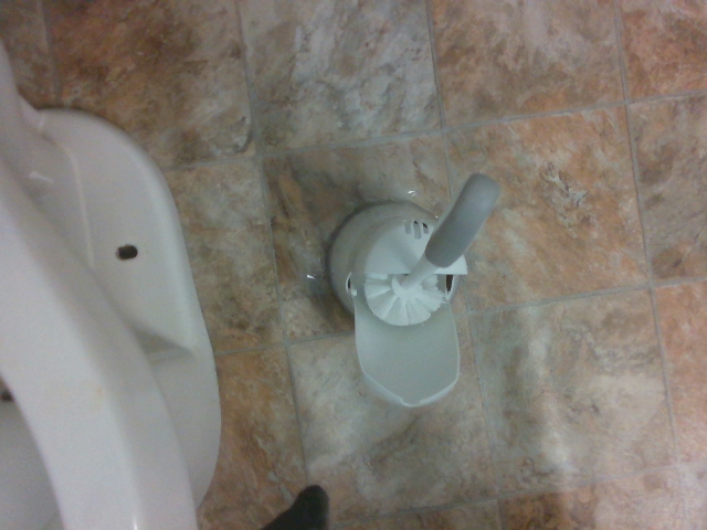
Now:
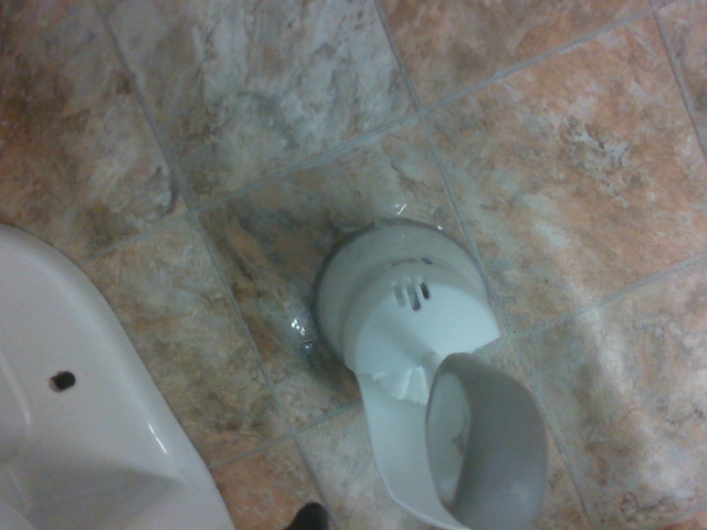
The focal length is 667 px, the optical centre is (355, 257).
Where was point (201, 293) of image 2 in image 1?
[247, 217]
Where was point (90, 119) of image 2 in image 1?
[206, 68]
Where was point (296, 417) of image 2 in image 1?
[291, 332]
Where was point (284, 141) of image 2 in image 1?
[340, 123]
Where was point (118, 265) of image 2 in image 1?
[193, 179]
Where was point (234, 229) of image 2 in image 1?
[286, 176]
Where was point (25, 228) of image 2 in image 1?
[132, 134]
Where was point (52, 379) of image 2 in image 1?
[119, 249]
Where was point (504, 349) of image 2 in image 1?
[461, 321]
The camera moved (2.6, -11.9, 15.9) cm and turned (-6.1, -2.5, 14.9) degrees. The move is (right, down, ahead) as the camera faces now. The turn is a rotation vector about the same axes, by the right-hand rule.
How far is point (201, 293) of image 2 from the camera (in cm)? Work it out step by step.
In image 1: (247, 217)
Lens distortion: small
Corrected for the turn = (247, 217) rotated by (6.1, 2.5, -14.9) degrees = (260, 172)
Disparity in y = 172 - 293 = -121 px
Pixels from centre = 172 - 257 = -85 px
Depth = (focal length × move down - pixels from centre × move ahead) / disparity = (667 × (-11.9) - (-85) × 15.9) / (-121) = (-7937.3 - (-1351.5)) / (-121) = -6585.8 / (-121) = 54.4 cm
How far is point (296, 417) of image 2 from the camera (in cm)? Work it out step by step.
In image 1: (291, 332)
Lens distortion: small
Corrected for the turn = (291, 332) rotated by (6.1, 2.5, -14.9) degrees = (332, 271)
Disparity in y = 271 - 417 = -146 px
Pixels from centre = 271 - 257 = 14 px
Depth = (focal length × move down - pixels from centre × move ahead) / disparity = (667 × (-11.9) - 14 × 15.9) / (-146) = (-7937.3 - 222.6) / (-146) = -8159.9 / (-146) = 55.9 cm
